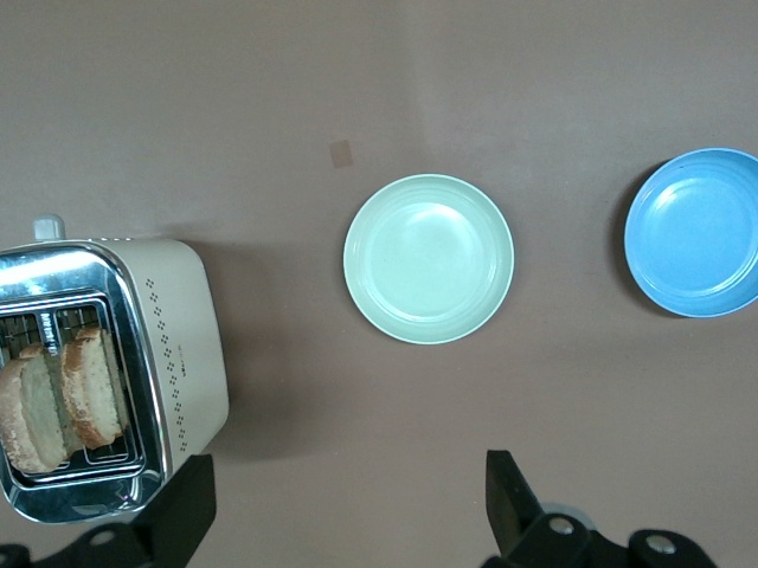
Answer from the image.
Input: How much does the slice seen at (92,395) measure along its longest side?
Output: 9.7 centimetres
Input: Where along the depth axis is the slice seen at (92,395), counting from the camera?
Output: 36.9 centimetres
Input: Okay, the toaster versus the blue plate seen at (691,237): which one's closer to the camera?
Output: the toaster
